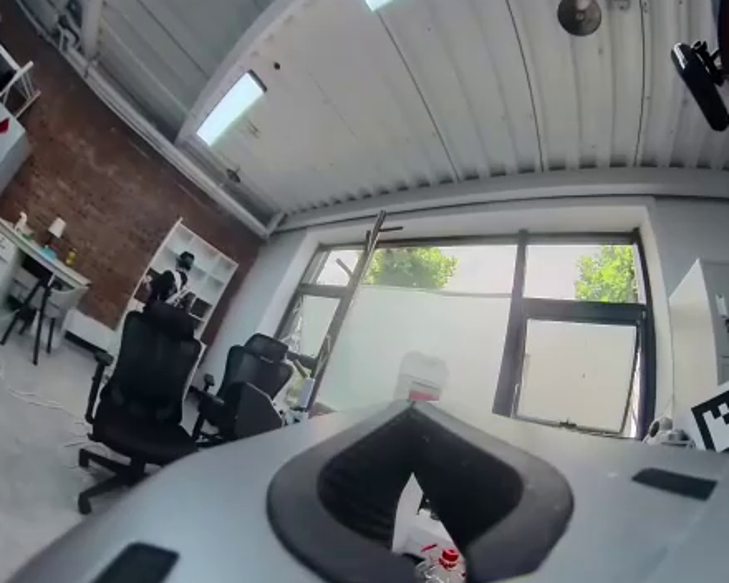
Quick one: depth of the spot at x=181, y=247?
300.6 cm.
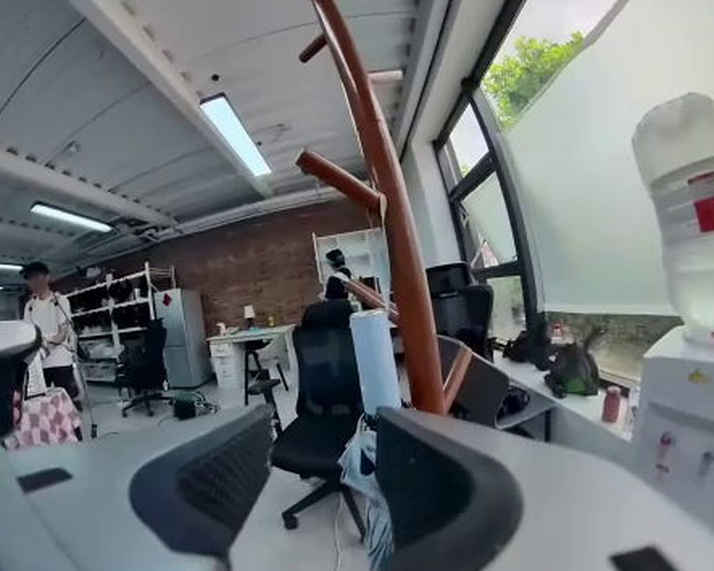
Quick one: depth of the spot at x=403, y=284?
22.6 cm.
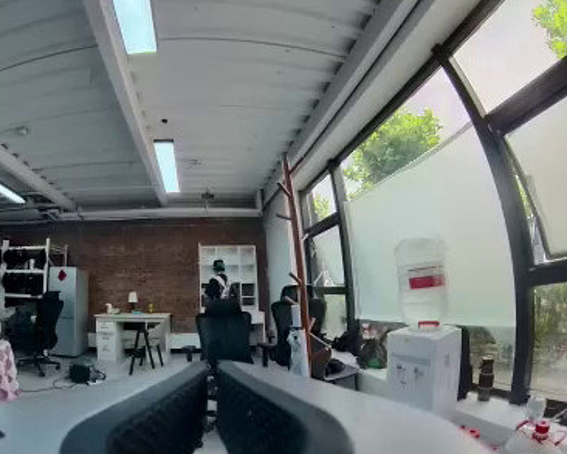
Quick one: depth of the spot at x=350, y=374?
175.1 cm.
